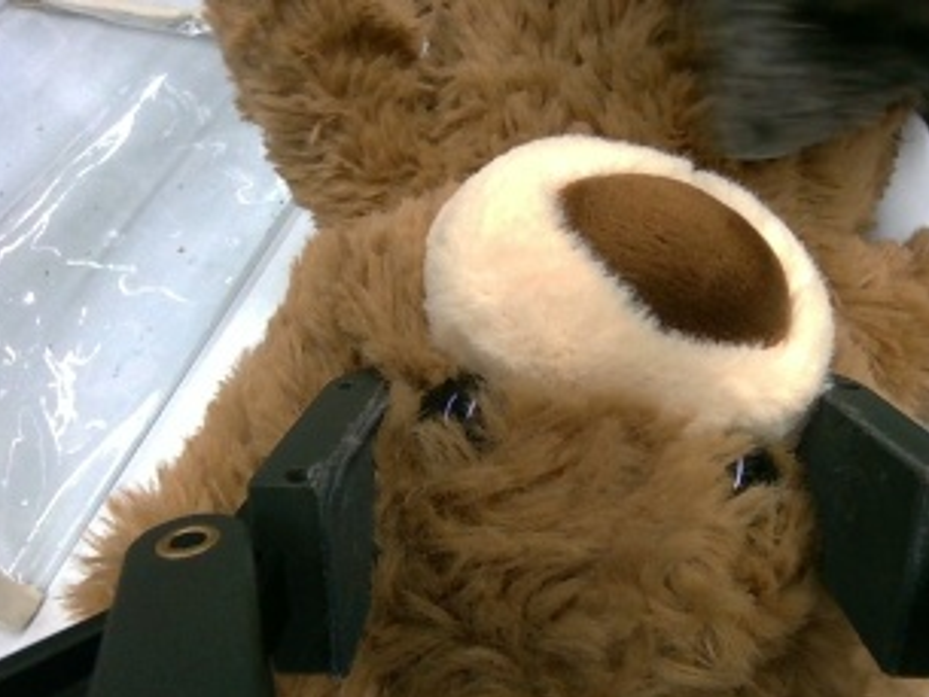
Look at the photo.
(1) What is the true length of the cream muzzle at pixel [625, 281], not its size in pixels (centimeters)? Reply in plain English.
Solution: At full length, the cream muzzle at pixel [625, 281] measures close to 5.6 cm.
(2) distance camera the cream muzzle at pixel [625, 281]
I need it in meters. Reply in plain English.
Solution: The estimated depth of the cream muzzle at pixel [625, 281] from the camera is 0.083 m.
